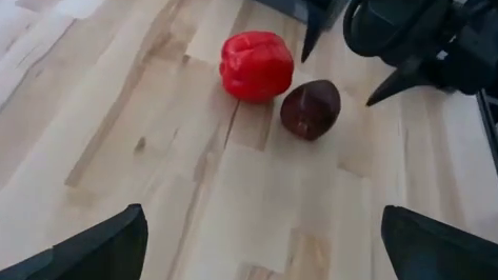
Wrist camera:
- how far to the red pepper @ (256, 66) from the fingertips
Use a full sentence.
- From the fingertips, the distance to the red pepper @ (256, 66) comes to 0.294 meters.
